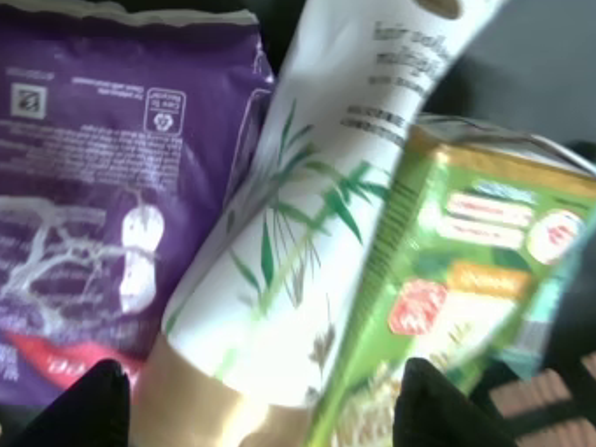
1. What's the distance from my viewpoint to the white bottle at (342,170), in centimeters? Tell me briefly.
Approximately 12.7 centimetres.
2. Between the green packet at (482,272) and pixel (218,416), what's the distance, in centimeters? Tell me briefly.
The distance is about 7.7 centimetres.
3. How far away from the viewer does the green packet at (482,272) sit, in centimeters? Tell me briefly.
Estimated at 15.4 centimetres.
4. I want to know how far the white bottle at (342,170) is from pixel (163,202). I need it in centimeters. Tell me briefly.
Around 5.1 centimetres.
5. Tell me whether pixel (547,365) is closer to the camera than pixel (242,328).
No.
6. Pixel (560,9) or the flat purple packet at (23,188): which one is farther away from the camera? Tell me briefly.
I'd go with pixel (560,9).
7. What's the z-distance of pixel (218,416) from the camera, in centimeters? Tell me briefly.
12.9 centimetres or so.
